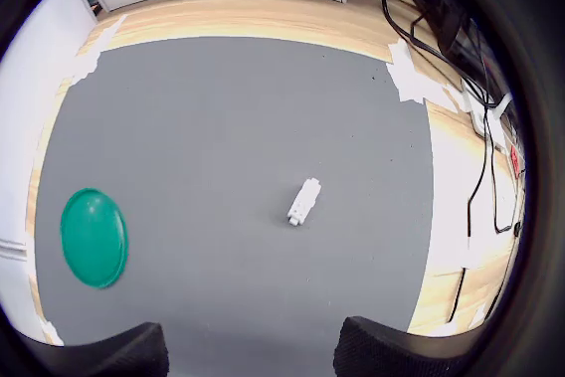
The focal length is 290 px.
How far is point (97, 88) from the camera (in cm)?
23.7
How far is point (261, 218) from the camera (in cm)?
19.1
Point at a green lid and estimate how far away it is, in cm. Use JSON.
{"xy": [94, 238], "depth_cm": 19.7}
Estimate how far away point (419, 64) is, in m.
0.211
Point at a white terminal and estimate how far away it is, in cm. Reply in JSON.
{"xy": [303, 202], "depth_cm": 16.7}
